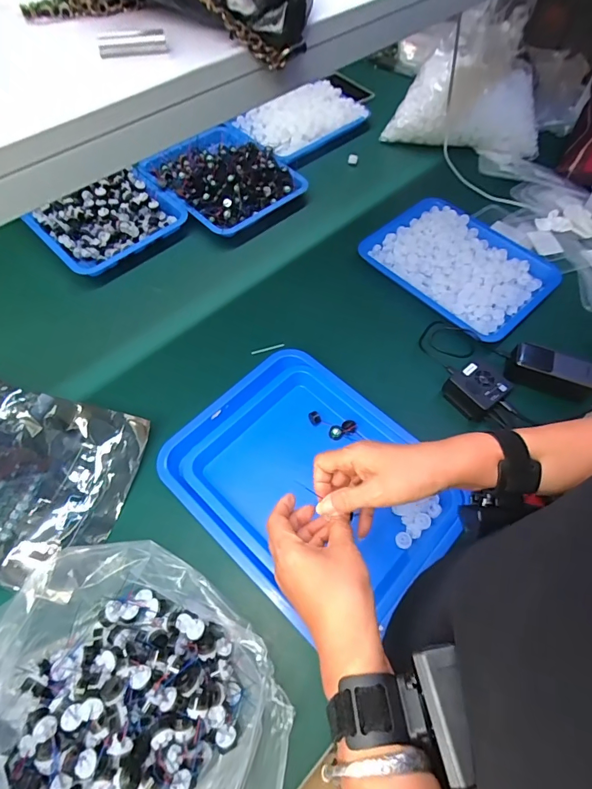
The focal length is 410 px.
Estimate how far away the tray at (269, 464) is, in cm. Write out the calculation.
Opposite edges: (189, 422), (387, 628)
True size ≈ 42.1 cm
Size in the image = √((387 − 189)² + (628 − 422)²) = 286 px
Depth = focal length × true size ÷ size in the image = 410 × 42.1 ÷ 286 = 60.4 cm
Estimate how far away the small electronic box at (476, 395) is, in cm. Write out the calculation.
Opposite edges: (452, 372), (491, 412)
True size ≈ 9.0 cm
Size in the image = √((491 − 452)² + (412 − 372)²) = 56 px
Depth = focal length × true size ÷ size in the image = 410 × 9.0 ÷ 56 = 65.9 cm
